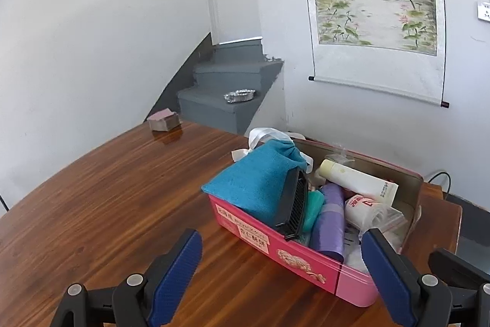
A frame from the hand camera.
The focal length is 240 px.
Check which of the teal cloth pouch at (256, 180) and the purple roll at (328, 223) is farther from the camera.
teal cloth pouch

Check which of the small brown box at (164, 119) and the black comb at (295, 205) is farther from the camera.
small brown box

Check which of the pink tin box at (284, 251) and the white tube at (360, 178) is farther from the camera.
white tube

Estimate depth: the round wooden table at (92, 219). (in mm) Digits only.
351

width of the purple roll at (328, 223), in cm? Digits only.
3.1

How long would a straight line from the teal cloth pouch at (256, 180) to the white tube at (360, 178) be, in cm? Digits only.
12.6

